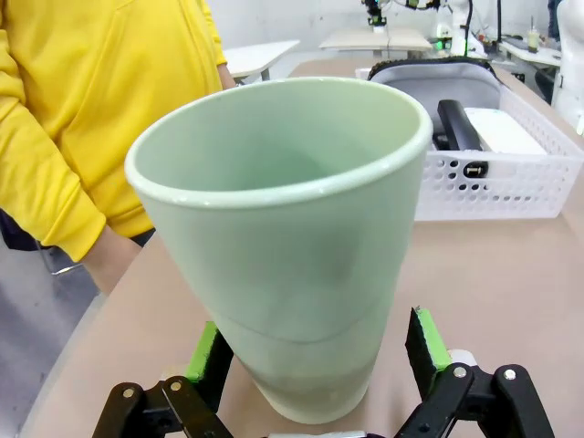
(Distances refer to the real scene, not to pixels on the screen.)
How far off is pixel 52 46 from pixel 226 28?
108.90 inches

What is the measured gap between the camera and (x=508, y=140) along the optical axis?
0.291 metres

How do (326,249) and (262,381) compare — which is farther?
(262,381)

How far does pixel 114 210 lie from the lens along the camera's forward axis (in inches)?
15.94

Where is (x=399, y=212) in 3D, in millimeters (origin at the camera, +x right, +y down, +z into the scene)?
(24, -3, 71)

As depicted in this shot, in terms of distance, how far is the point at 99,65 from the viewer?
310 millimetres

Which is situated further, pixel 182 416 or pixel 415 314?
pixel 415 314

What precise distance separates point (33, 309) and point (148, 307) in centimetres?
167.0

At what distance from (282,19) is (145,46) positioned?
3032 millimetres

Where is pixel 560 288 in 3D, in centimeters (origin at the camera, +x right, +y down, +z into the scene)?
(21.8, 5.3, 20.2)

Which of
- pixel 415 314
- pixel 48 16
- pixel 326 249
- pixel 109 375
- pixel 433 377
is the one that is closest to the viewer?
pixel 326 249

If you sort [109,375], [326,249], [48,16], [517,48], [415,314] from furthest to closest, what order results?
[517,48] > [48,16] > [109,375] > [415,314] > [326,249]

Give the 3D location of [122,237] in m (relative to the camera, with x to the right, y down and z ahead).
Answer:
(-0.224, 0.018, 0.398)

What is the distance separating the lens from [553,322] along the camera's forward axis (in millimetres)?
183

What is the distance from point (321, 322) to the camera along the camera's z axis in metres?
0.085

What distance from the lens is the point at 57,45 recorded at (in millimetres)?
269

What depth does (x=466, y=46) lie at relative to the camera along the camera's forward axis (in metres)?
1.411

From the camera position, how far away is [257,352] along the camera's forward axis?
4.00 inches

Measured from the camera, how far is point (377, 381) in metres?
0.183

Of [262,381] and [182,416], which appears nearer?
[182,416]

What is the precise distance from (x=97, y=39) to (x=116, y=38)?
0.083 ft

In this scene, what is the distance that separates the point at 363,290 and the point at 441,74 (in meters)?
0.398

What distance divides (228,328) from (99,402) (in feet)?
0.587
